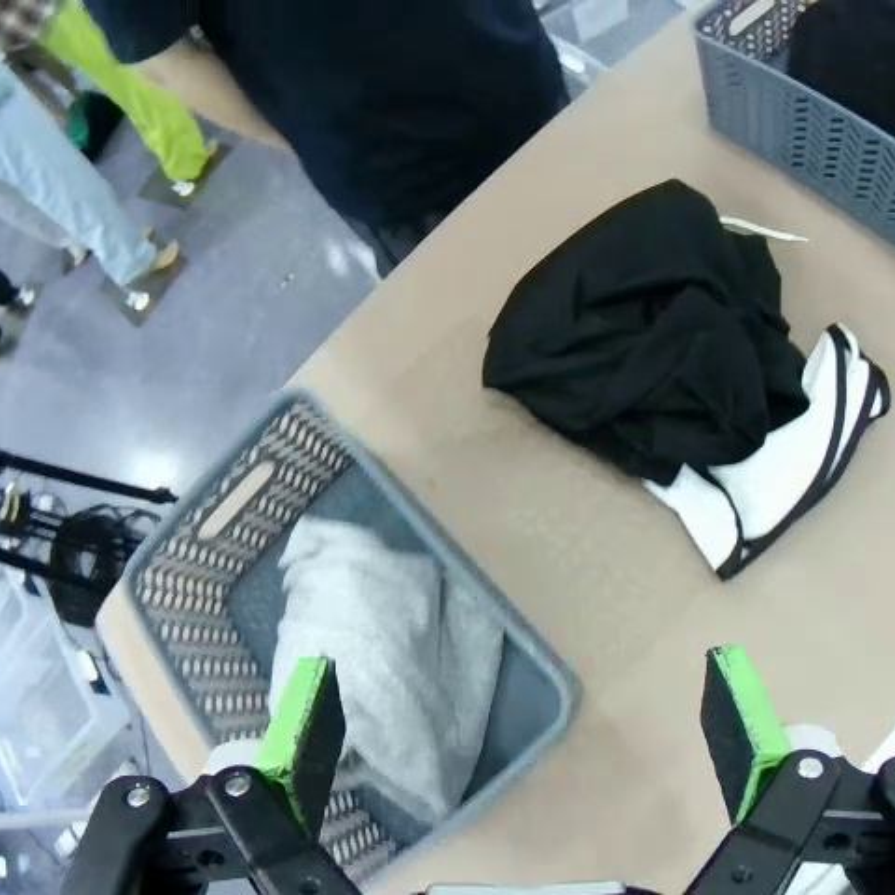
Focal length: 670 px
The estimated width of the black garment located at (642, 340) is 22.5 cm.
